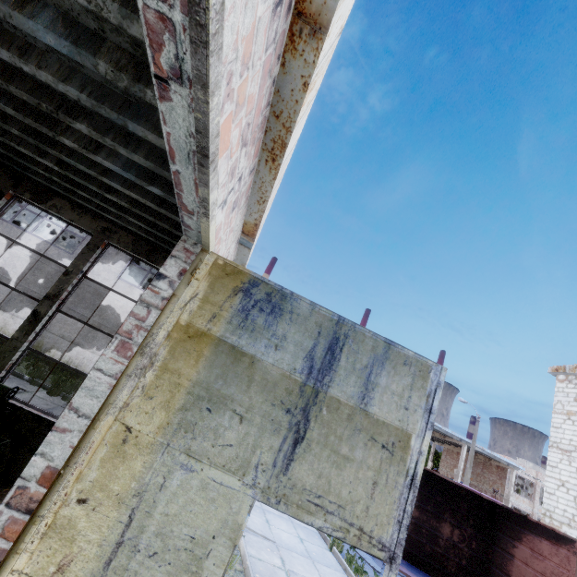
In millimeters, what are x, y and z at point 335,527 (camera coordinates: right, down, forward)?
(393, 2000, 2482)

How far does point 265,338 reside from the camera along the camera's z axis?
2843 mm

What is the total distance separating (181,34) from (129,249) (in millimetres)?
5617

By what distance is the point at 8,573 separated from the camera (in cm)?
210

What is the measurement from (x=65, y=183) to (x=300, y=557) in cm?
952

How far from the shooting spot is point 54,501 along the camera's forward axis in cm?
226

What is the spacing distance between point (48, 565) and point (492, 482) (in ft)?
163

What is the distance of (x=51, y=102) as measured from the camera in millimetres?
3129

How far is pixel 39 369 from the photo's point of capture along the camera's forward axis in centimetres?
1100

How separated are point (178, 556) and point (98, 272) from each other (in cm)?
1575

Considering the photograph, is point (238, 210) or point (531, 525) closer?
point (238, 210)

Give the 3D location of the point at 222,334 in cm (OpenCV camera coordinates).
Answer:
(-63, 44, 278)

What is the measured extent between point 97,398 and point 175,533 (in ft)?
4.04

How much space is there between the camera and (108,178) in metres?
4.14

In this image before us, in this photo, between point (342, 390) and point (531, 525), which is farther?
point (531, 525)

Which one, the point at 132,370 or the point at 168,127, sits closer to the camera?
the point at 168,127

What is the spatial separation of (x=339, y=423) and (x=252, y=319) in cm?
125

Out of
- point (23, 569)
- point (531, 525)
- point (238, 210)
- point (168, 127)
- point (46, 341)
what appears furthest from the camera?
point (46, 341)

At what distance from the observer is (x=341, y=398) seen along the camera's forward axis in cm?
280

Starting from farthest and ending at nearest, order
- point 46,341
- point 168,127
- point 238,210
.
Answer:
point 46,341
point 238,210
point 168,127

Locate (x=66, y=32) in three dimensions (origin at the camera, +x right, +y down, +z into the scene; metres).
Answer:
(-1.69, -1.94, 2.22)

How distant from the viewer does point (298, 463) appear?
8.44ft

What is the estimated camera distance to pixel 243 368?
2.73m
